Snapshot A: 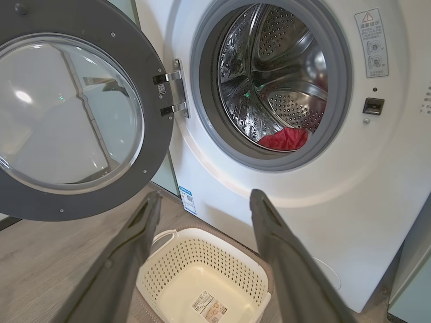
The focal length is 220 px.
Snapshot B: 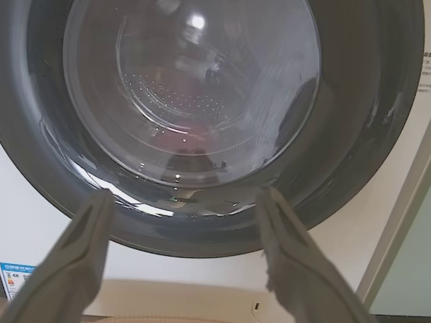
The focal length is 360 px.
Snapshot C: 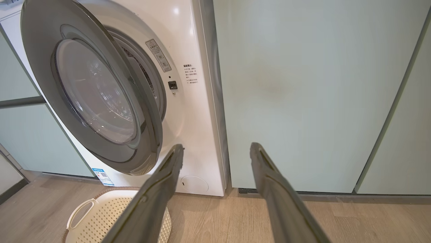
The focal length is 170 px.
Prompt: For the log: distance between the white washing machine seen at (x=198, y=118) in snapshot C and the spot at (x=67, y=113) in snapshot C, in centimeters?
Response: They're about 46.2 cm apart.

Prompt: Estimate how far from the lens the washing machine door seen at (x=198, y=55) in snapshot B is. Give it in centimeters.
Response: Roughly 43.0 cm from the viewpoint.

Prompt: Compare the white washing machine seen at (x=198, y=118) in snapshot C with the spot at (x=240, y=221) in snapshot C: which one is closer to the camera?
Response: The white washing machine seen at (x=198, y=118) in snapshot C is closer to the camera.

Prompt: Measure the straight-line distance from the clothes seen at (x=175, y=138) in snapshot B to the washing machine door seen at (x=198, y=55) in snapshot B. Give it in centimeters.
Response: roughly 11.6 cm

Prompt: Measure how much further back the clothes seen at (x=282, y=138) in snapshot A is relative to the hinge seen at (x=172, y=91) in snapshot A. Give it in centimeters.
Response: That's about 8.1 cm.

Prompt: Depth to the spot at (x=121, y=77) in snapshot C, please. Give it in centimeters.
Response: Roughly 30.5 cm from the viewpoint.

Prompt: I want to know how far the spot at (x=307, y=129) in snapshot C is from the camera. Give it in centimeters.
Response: The spot at (x=307, y=129) in snapshot C sits about 45.1 cm away.

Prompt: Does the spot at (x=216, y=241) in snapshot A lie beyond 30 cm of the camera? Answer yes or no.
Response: yes

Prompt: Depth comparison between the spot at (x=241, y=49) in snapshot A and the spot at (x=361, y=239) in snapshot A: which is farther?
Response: The spot at (x=241, y=49) in snapshot A sits farther back.

